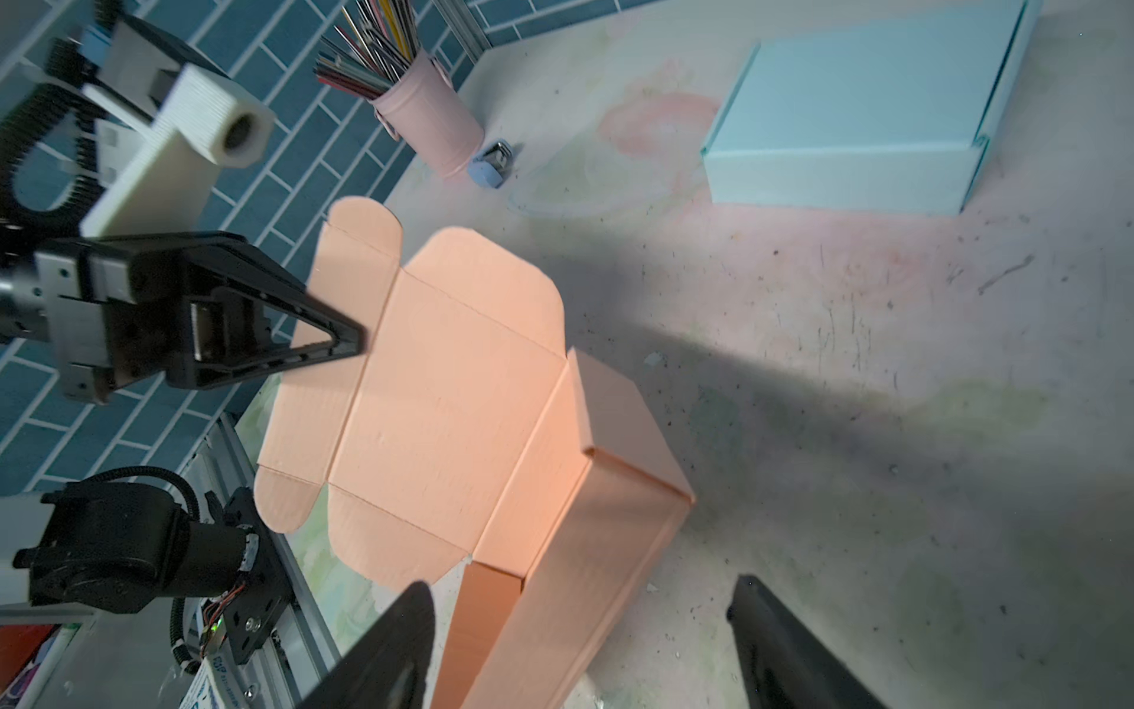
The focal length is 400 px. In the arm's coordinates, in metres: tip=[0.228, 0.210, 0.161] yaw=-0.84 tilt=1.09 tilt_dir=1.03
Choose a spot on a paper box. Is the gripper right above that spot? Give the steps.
Paper box: pixel (478, 441)
Spot straight below the gripper: (714, 614)
Offset right in the image ~ -0.108 m
Offset up in the image ~ 0.085 m
Image right, in the arm's axes = (cos(yaw), sin(yaw)) = (cos(-0.84), sin(-0.84)) = (0.667, -0.745)
Image up, in the arm's axes = (-sin(yaw), cos(yaw)) = (0.745, 0.667)
Move = offset right * image right + offset up * image up = -0.108 * (0.667, -0.745) + 0.085 * (0.745, 0.667) = (-0.009, 0.137) m
Goal = tip + move = (0.228, 0.210) + (-0.009, 0.137) = (0.219, 0.347) m
Length of the move = sqrt((-0.009)**2 + 0.137**2) = 0.137 m
Lined up (within 0.02 m)? 0.137 >= 0.02, so no
